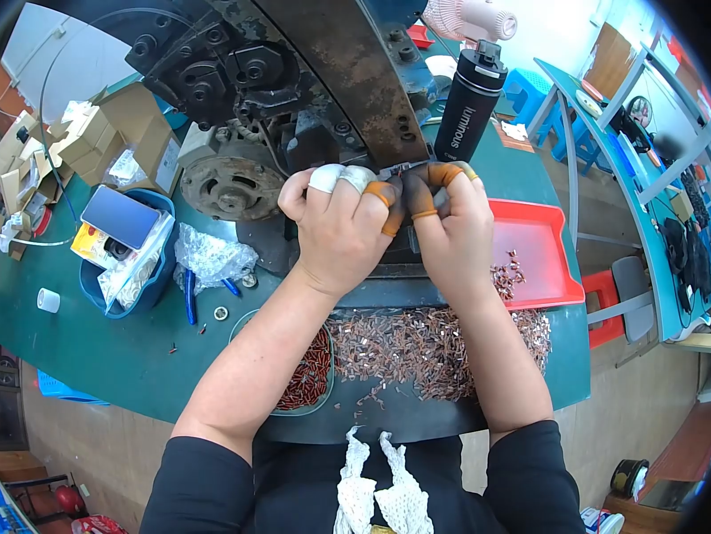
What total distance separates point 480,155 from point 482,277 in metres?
0.371

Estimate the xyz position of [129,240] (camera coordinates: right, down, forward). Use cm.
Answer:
(-35.7, -5.0, 32.4)

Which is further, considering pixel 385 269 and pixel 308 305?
pixel 385 269

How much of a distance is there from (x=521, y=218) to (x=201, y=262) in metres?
0.508

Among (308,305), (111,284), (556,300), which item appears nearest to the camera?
(308,305)

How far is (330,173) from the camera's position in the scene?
0.185m

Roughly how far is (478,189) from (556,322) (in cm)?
30.9

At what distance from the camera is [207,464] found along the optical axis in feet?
0.546

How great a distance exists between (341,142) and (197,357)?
0.337 meters

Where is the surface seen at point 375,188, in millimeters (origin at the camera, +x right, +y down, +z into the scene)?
(15, -55, 186)

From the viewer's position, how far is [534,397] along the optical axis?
22.6 centimetres

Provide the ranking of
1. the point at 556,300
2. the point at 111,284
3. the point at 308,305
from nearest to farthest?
the point at 308,305 < the point at 111,284 < the point at 556,300

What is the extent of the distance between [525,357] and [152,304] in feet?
1.667

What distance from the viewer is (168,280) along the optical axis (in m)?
0.348

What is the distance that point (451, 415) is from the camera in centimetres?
31.4

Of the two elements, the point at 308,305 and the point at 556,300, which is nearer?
the point at 308,305

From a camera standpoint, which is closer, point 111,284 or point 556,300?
point 111,284

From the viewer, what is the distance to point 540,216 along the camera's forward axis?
404mm

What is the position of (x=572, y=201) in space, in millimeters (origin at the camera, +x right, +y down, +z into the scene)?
(913, -285, 849)

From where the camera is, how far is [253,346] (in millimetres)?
231

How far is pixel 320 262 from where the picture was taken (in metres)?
0.227

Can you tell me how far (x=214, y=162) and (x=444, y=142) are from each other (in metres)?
0.357

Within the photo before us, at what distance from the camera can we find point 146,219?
342 millimetres
